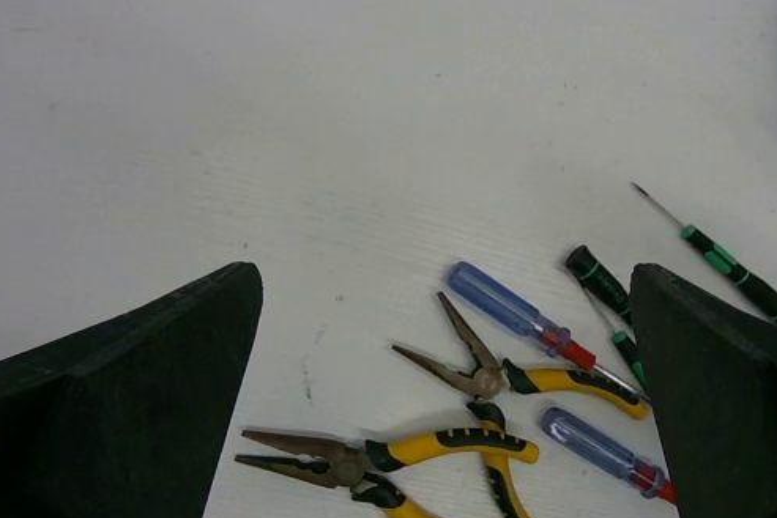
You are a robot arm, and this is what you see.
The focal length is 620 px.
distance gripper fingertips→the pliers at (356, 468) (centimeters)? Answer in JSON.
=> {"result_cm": 22.3}
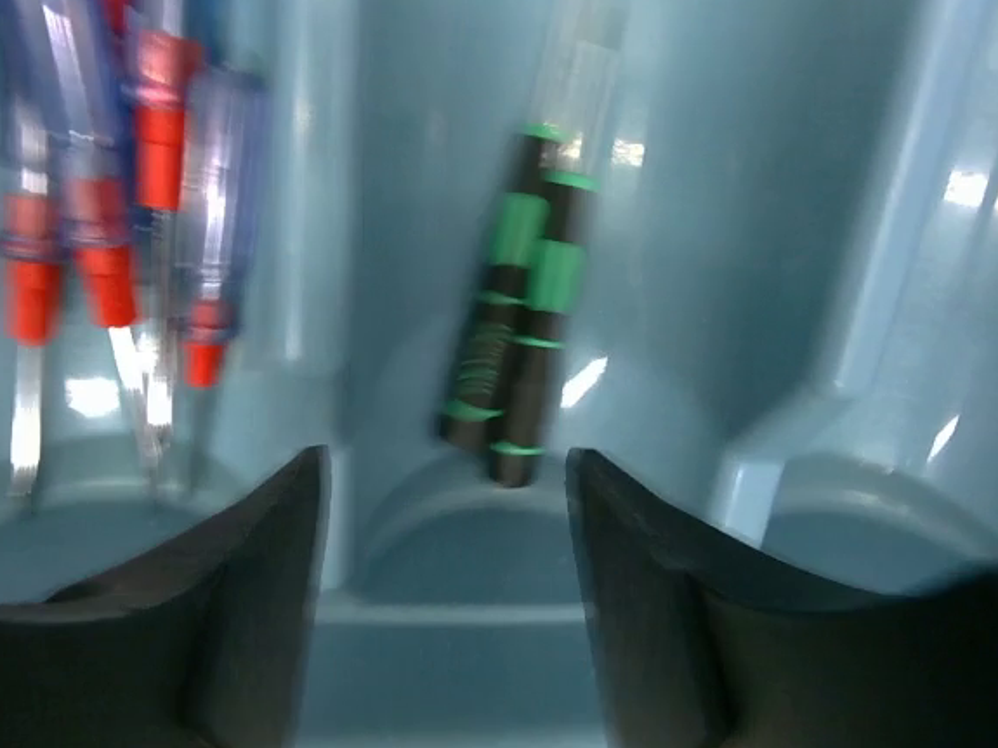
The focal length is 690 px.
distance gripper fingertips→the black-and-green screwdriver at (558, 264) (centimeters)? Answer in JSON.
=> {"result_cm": 8.0}
